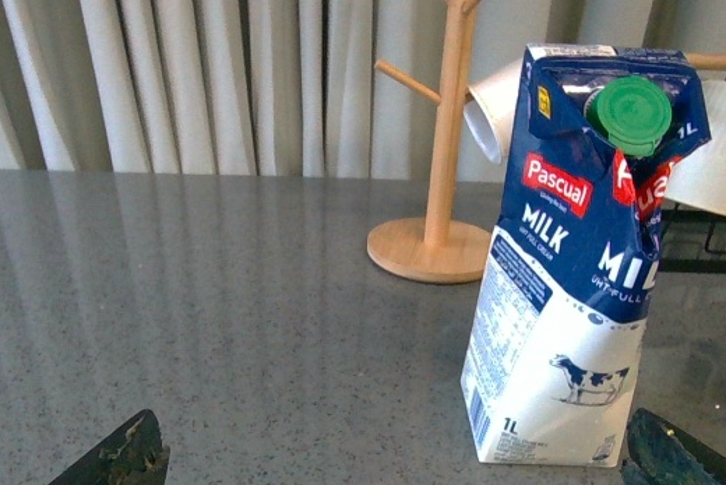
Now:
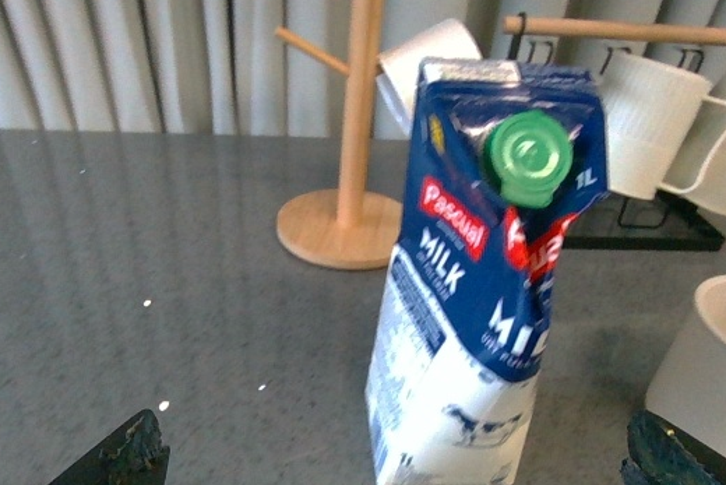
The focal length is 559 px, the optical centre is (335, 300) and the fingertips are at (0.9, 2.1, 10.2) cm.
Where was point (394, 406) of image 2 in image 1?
[497, 372]
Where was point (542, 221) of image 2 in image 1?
[648, 167]
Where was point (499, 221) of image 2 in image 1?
[605, 169]
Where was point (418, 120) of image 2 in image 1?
[522, 102]
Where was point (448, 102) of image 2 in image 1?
[554, 73]
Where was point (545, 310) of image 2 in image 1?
[654, 244]
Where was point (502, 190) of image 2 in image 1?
[608, 138]
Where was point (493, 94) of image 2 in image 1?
[595, 67]
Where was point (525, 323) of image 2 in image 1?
[636, 255]
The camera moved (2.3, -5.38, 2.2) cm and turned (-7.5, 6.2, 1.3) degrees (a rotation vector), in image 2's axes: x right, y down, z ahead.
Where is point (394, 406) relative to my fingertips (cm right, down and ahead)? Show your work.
Match in image 1: (497, 372)
Lens distortion: small
With the camera's turn undone = (497, 372) rotated by (7.5, -6.2, -1.3) degrees = (433, 295)
Parallax in y = 295 − 406 = -111 px
Pixels from centre = 295 − 300 = -5 px
Depth = (focal length × move down − pixels from centre × move ahead) / parallax = (559 × (-5.38) − (-5) × 2.2) / (-111) = (-3007.42 − (-11)) / (-111) = -2996.42 / (-111) = 27.0 cm
Right of the camera = (x − centre x) × depth / focal length = (394 − 335) × 27.0 / 559 = 2.8 cm
Down from the camera = (y − centre y) × depth / focal length = (406 − 300) × 27.0 / 559 = 5.1 cm
Offset = (right, down, depth) − fingertips = (2.8, 5.1, 27.0) − (0.9, 2.1, 10.2) = (1.9, 3.0, 16.8) cm
Is that point where the fingertips would close? no
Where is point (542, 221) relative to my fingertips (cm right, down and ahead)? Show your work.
Match in image 1: (648, 167)
Lens distortion: small
With the camera's turn undone = (648, 167) rotated by (7.5, -6.2, -1.3) degrees = (580, 90)
Parallax in y = 90 − 221 = -131 px
Pixels from centre = 90 − 300 = -210 px
Depth = (focal length × move down − pixels from centre × move ahead) / parallax = (559 × (-5.38) − (-210) × 2.2) / (-131) = (-3007.42 − (-462)) / (-131) = -2545.42 / (-131) = 19.4 cm
Right of the camera = (x − centre x) × depth / focal length = (542 − 335) × 19.4 / 559 = 7.2 cm
Down from the camera = (y − centre y) × depth / focal length = (221 − 300) × 19.4 / 559 = -2.7 cm
Offset = (right, down, depth) − fingertips = (7.2, -2.7, 19.4) − (0.9, 2.1, 10.2) = (6.3, -4.8, 9.2) cm
Is that point where the fingertips would close? no
